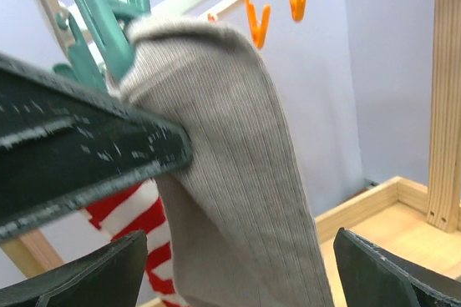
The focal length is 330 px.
Is the teal clip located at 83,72 lost if only the left half of the frame is kept?
Answer:
no
To tow the teal clip farther from the grey ribbed sock located at 245,245, which way should the robot drag it, left or right?
Answer:
left
